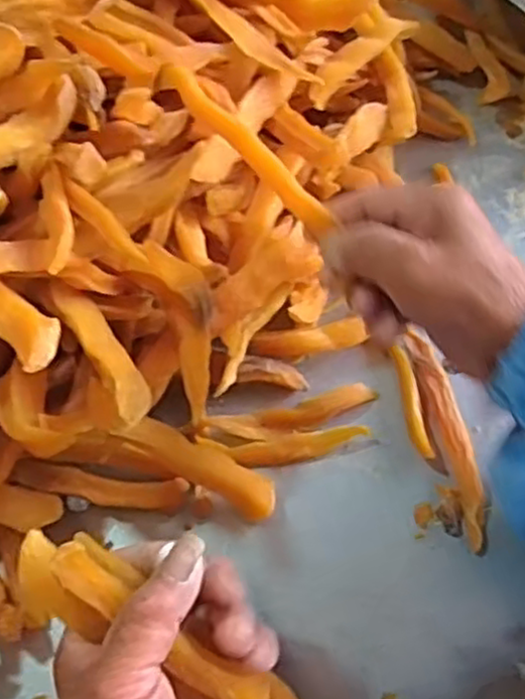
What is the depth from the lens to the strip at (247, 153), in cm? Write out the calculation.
Edge pixels: (166, 67), (329, 229)
Real size across the line of sight ≈ 11.7 cm
Apparent size = √((329 - 166)² + (229 - 67)²) = 230 px
Focal length ≈ 720 px
Distance from the camera = focal length · real size / apparent size = 720 · 11.7 / 230 = 36.6 cm
